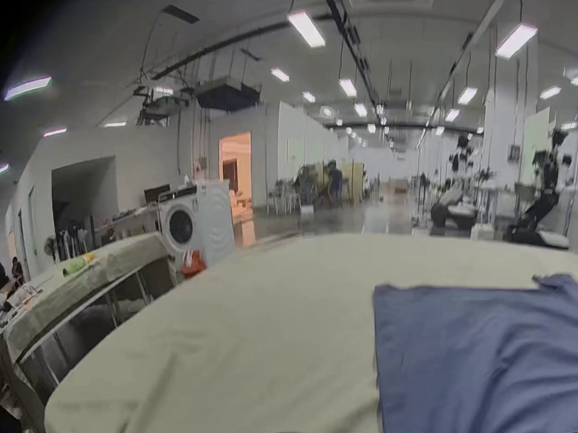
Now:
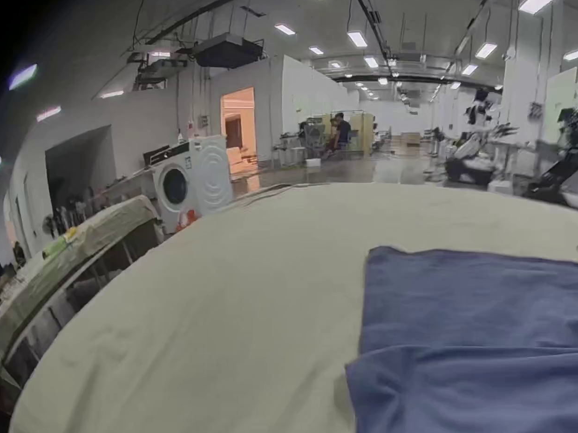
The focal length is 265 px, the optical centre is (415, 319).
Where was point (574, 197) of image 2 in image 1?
[550, 235]
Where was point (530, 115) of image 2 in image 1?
[509, 158]
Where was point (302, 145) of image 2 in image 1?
[296, 192]
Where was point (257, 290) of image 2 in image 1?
[304, 310]
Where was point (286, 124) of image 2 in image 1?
[281, 170]
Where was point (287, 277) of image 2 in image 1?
[322, 303]
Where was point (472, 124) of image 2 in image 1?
[454, 171]
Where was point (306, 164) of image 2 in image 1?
[300, 211]
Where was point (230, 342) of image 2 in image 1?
[295, 337]
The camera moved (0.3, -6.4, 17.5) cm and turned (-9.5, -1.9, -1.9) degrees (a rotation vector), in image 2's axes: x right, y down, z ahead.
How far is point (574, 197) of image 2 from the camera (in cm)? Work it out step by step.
Match in image 1: (550, 235)
Lens distortion: too large to triangulate
Estimated depth ≈ 213.9 cm
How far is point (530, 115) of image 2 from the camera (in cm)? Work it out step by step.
Match in image 1: (509, 158)
Lens distortion: too large to triangulate
Estimated depth ≈ 434.0 cm
